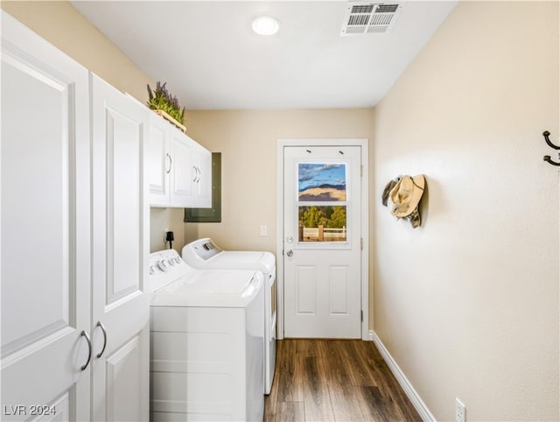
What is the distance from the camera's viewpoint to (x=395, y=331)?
2502 mm

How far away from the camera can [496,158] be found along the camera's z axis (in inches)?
49.6

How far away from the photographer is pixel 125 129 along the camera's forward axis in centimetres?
121

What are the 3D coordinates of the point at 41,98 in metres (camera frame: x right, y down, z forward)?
(-0.66, -0.31, 0.82)

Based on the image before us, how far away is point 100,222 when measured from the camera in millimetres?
1050

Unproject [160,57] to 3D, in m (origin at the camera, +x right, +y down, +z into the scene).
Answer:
(-0.83, -1.07, 2.06)

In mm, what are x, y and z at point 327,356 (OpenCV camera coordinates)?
(448, 1368, 2783)

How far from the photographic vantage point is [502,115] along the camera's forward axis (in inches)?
48.2

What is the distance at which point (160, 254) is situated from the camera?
2051mm

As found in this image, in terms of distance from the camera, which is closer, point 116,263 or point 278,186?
point 116,263

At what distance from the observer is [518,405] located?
114 cm

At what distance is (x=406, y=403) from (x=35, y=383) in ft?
7.28

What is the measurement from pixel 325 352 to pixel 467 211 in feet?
6.62

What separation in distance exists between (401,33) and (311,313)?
102 inches

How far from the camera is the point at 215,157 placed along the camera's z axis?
3.19 metres

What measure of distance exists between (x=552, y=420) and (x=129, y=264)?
5.42ft

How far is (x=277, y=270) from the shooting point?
3143mm

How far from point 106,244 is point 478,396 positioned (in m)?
1.76

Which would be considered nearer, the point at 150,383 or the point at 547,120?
the point at 547,120

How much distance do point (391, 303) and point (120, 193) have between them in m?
2.32

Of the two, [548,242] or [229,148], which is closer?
[548,242]

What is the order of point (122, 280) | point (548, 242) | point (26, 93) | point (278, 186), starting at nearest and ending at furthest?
1. point (26, 93)
2. point (548, 242)
3. point (122, 280)
4. point (278, 186)

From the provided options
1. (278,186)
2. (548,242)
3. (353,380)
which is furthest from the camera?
(278,186)
